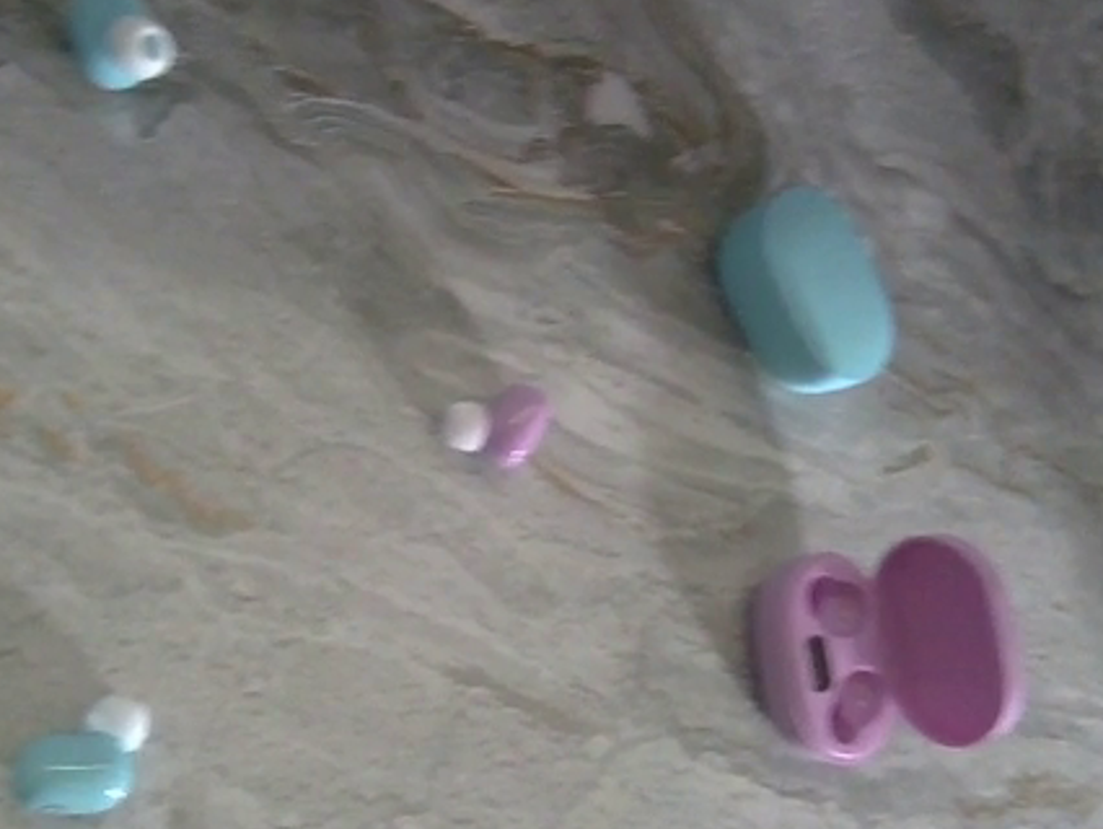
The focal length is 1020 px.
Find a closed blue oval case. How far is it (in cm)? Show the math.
Location: (803, 288)
Opposite edges: (759, 200), (851, 383)
Span in pixels = sqrt((851 - 759)^2 + (383 - 200)^2) = 205 px
True span: about 5.8 cm
Depth = focal length * true span / span in pixels = 1020 * 5.8 / 205 = 28.9 cm
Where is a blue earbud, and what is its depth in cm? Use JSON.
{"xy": [120, 34], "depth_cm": 20.5}
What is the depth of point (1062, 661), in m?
0.364
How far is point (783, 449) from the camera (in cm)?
30.8
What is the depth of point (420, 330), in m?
0.252
